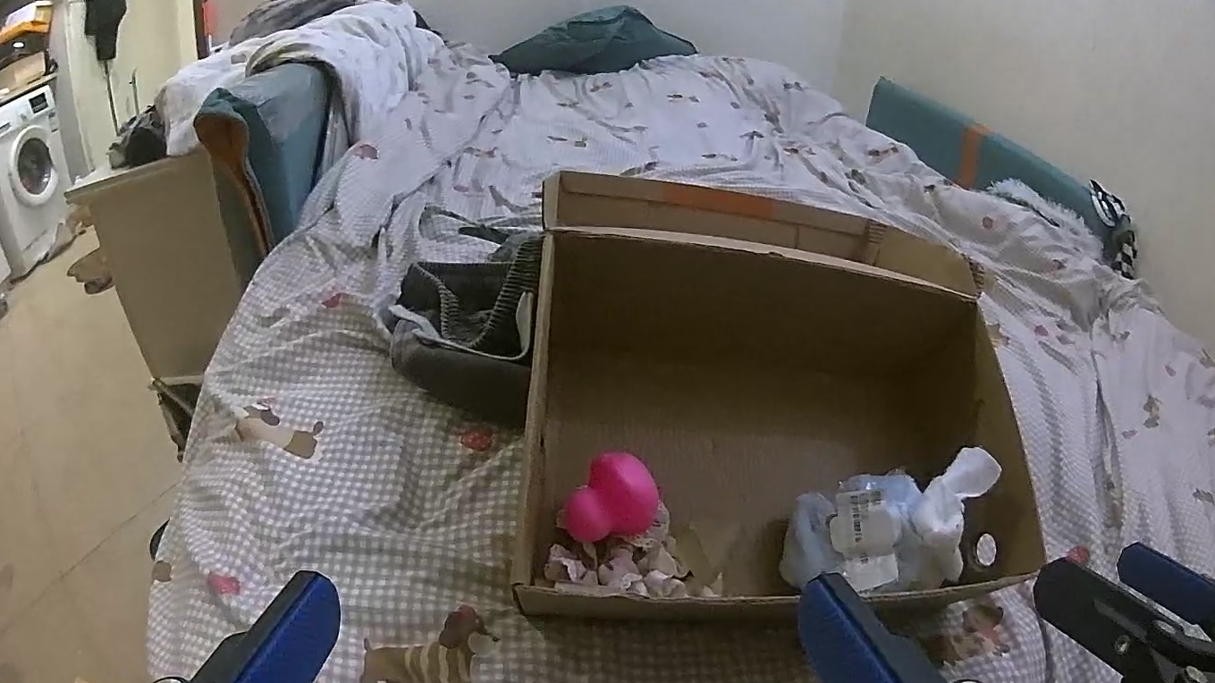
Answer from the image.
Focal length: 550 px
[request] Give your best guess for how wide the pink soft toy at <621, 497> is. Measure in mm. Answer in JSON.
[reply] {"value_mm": 39}
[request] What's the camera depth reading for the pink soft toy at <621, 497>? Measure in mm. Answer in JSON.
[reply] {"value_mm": 275}
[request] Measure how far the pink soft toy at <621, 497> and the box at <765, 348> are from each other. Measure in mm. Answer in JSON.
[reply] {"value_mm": 160}
